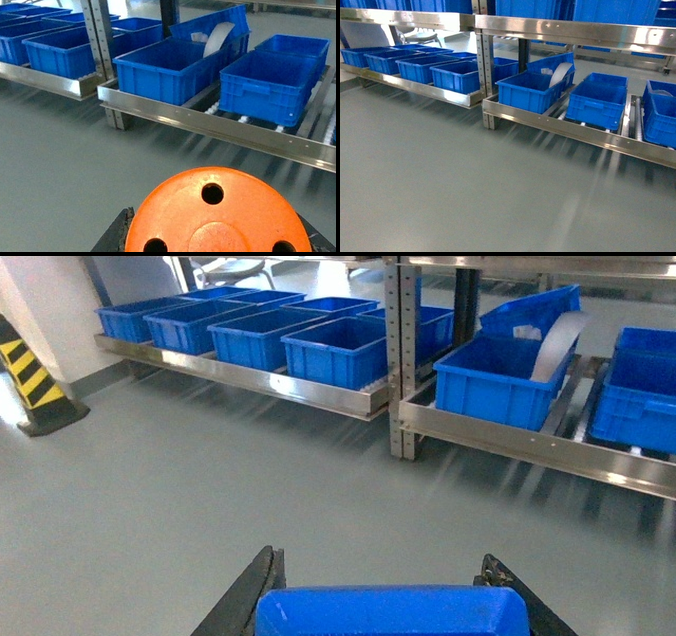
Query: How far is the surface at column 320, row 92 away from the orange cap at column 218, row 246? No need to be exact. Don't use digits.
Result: One hundred sixty centimetres
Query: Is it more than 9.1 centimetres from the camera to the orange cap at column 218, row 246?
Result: Nope
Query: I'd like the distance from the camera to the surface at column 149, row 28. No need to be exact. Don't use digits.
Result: Two hundred seven centimetres
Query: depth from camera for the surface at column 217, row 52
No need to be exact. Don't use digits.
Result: One hundred fifty-six centimetres
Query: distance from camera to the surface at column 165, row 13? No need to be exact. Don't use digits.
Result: Two hundred five centimetres
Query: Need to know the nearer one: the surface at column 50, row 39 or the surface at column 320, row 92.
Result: The surface at column 320, row 92
